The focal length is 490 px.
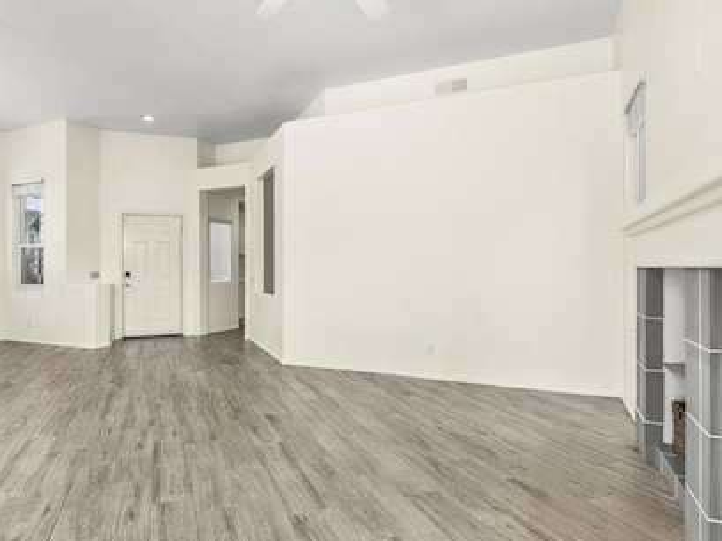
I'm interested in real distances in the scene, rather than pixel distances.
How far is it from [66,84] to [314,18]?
3358 mm

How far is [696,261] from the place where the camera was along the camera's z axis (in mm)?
1734

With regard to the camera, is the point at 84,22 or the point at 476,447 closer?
the point at 476,447

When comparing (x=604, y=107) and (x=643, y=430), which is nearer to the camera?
(x=643, y=430)

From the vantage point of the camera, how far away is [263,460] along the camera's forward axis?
9.49ft

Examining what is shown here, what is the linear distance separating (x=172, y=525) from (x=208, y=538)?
21 cm

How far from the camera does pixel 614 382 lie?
451cm

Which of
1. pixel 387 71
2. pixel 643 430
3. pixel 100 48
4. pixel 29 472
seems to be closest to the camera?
pixel 29 472

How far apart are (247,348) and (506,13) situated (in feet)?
16.9

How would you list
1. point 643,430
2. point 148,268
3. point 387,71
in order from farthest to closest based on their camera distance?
point 148,268 > point 387,71 > point 643,430

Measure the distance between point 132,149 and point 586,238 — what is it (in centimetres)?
684

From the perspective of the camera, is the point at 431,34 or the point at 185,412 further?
the point at 431,34

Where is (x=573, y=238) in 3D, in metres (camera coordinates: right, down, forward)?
(1.91, -0.29, 4.63)

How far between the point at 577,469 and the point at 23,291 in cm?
798

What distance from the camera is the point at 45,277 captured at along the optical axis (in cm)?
720

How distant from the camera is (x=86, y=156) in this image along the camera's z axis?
7356 millimetres

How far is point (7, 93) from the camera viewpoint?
229 inches

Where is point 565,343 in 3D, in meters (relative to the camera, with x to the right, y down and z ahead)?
(1.86, 0.67, 4.66)

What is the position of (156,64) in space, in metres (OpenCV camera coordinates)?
(-2.23, -2.23, 5.19)

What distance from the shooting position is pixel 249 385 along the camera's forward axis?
4785 millimetres

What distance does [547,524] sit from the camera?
225cm

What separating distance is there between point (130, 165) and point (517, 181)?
6.14 meters

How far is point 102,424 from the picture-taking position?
3.48 meters
